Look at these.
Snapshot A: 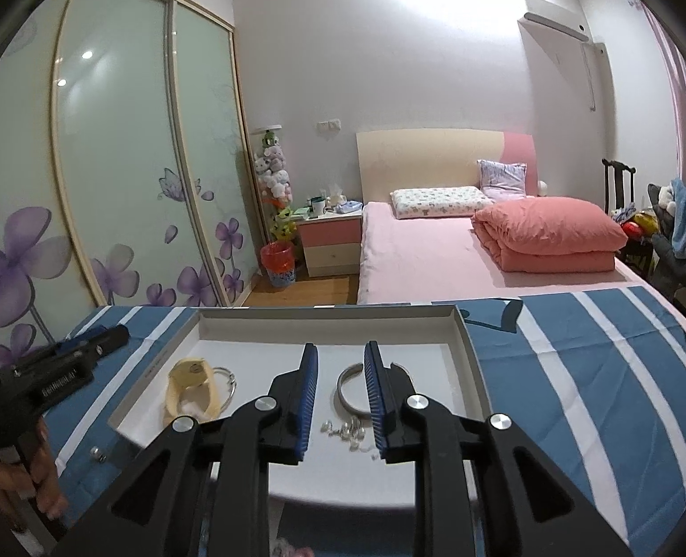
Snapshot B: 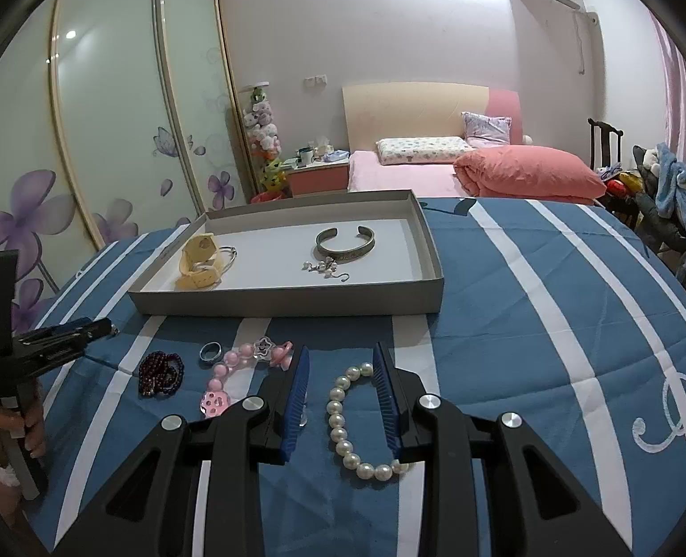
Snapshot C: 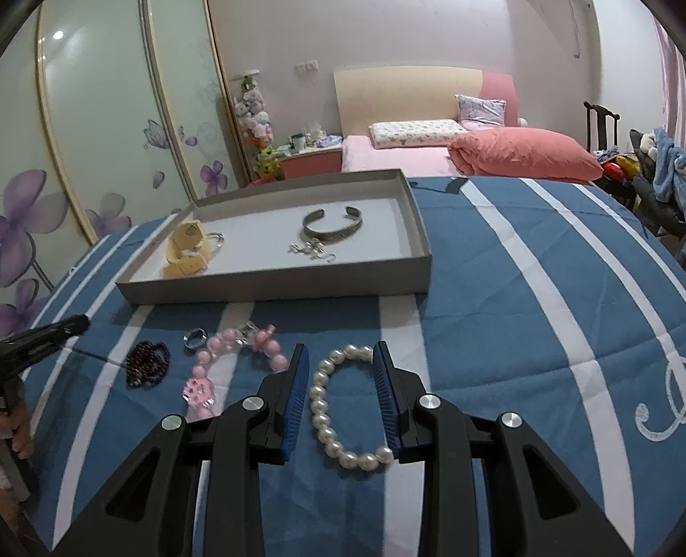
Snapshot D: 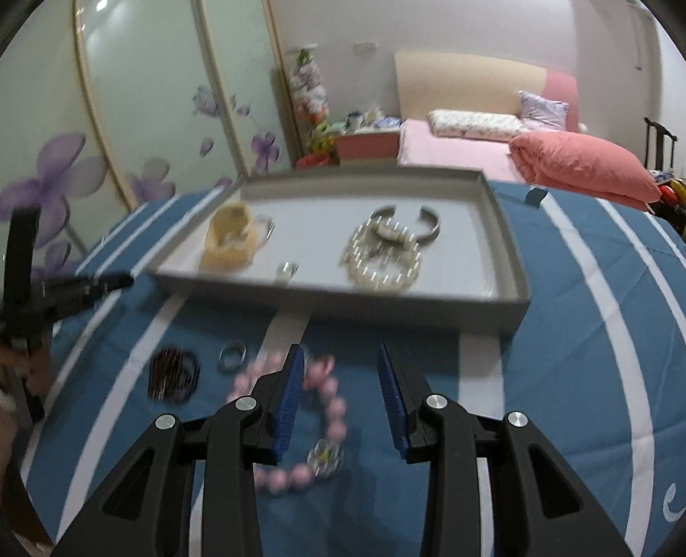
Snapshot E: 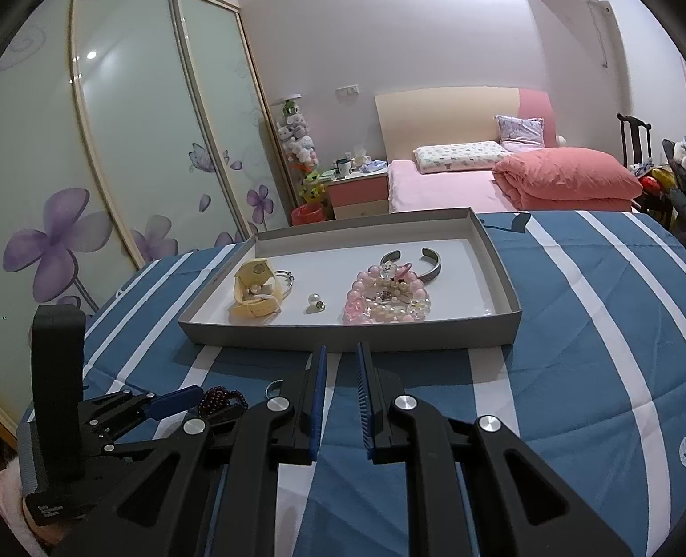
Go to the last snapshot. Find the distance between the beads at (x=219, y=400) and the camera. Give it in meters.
0.193

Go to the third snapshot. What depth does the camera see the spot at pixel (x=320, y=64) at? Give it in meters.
1.629

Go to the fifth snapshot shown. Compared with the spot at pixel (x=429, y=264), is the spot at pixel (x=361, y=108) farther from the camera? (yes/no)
Yes

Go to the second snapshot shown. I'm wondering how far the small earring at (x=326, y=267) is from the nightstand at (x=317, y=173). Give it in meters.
1.758

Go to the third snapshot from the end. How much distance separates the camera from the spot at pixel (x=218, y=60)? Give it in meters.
1.514

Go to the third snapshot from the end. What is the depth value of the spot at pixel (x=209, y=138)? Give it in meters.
1.587

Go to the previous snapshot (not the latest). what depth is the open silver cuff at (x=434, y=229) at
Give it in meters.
0.232

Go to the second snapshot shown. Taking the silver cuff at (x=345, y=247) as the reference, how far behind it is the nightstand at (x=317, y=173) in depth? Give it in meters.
1.553

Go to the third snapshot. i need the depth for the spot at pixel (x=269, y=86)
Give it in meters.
1.737

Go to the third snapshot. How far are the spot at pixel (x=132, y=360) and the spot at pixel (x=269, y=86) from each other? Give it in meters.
2.271

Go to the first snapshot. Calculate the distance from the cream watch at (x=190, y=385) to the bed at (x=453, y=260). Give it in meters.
1.099

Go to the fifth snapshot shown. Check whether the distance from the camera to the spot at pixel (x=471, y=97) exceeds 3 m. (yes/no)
No

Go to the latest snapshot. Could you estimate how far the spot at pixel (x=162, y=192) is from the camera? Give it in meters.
1.026

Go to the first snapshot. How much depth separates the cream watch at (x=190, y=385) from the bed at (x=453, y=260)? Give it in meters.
0.876

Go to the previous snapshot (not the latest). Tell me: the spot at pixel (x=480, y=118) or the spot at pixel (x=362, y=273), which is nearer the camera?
spot at pixel (x=362, y=273)

